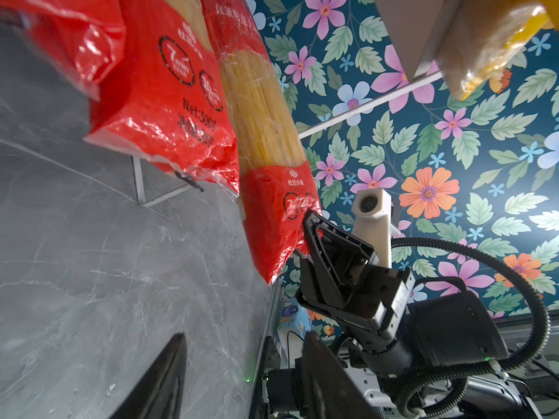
Operator: Which sits closer to the camera, the surface at <512, 190> or the surface at <382, 379>, in this frame?
Robot: surface at <382, 379>
Operator: I want to know how far the surface at <233, 290> is from the camera. I need it in centimeters.
Robot: 46.3
Operator: Let me check the distance from the surface at <75, 46> to the surface at <512, 190>. I need it in centimeters.
Robot: 77.9
